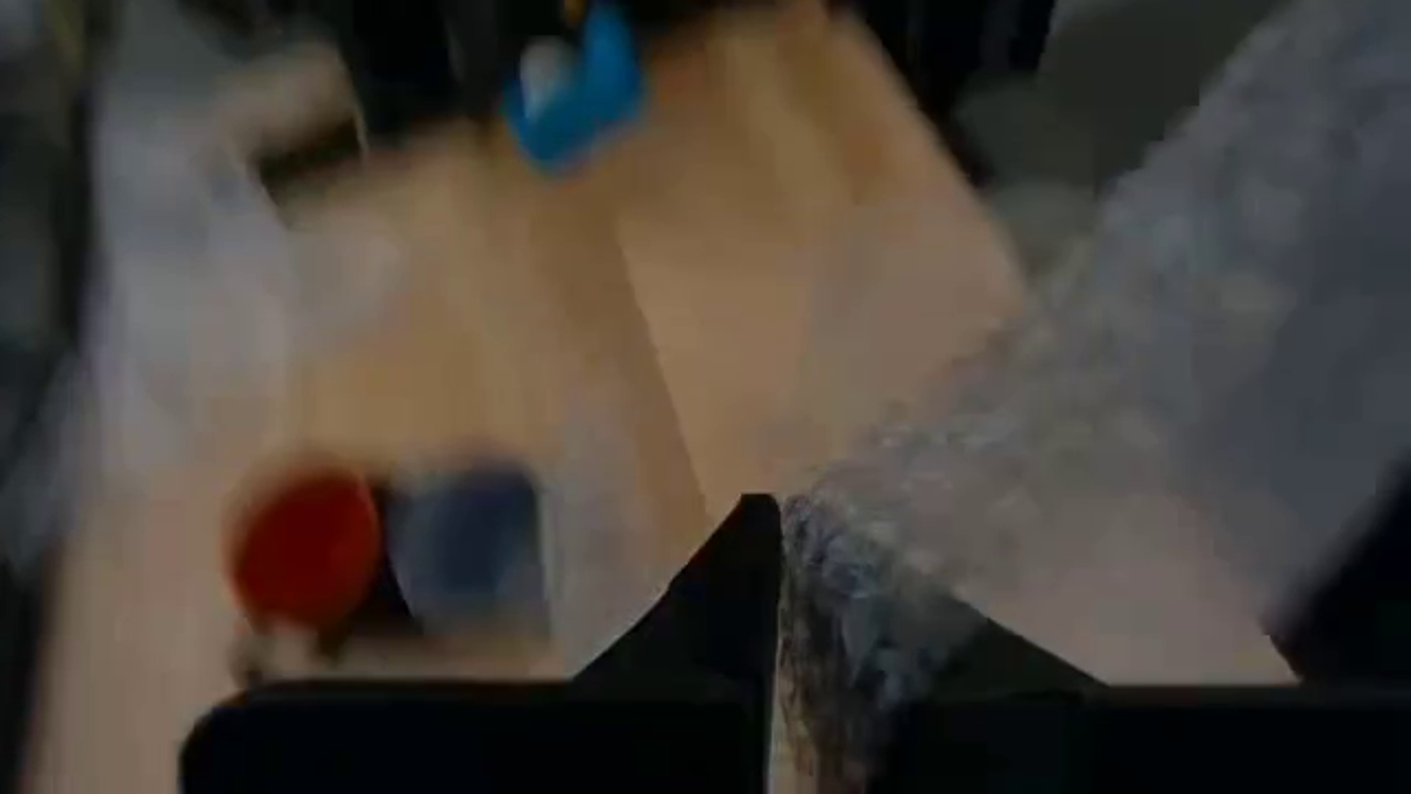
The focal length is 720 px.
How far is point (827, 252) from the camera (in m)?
0.50
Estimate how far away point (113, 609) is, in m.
0.49
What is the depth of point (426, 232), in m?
0.59
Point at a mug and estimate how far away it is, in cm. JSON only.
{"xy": [305, 548], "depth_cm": 38.9}
